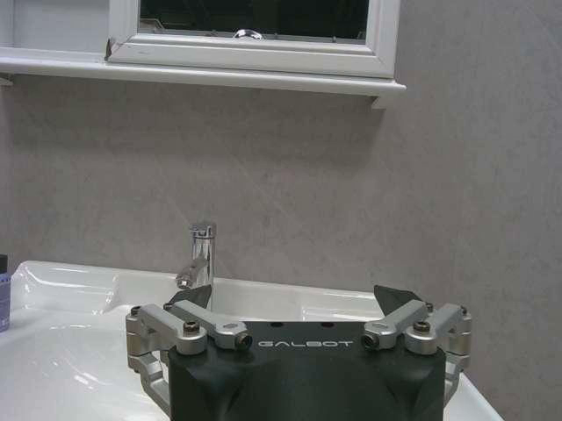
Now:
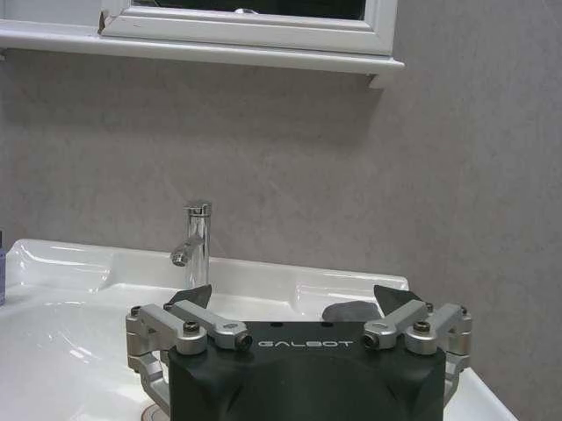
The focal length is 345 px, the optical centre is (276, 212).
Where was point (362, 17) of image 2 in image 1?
[363, 41]
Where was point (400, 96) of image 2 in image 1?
[403, 117]
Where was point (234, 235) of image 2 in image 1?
[239, 255]
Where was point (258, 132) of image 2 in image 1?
[262, 153]
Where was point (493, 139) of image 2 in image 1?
[495, 158]
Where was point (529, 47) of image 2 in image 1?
[528, 68]
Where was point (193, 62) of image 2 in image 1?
[197, 85]
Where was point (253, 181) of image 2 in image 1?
[257, 202]
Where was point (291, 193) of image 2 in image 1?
[296, 213]
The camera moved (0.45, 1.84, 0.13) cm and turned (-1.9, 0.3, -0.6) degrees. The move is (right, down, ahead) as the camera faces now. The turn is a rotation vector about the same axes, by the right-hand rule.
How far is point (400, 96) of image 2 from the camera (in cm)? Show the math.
In image 1: (403, 117)
Lens distortion: small
Without the rotation = (403, 117) rotated by (1.9, -0.3, 0.6) degrees = (403, 106)
Shift in y = 106 − 96 = 10 px
Pixels from centre = 106 − 212 = -106 px
Depth = (focal length × move down − pixels from centre × move ahead) / shift = (345 × 1.84 − (-106) × 0.13) / 10 = (634.8 − (-13.78)) / 10 = 648.58 / 10 = 64.9 cm
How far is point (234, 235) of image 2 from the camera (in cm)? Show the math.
In image 1: (239, 255)
Lens distortion: small
Without the rotation = (239, 255) rotated by (1.9, -0.3, 0.6) degrees = (237, 243)
Shift in y = 243 − 235 = 8 px, too small to triangulate
Depth ≈ 70.6 cm
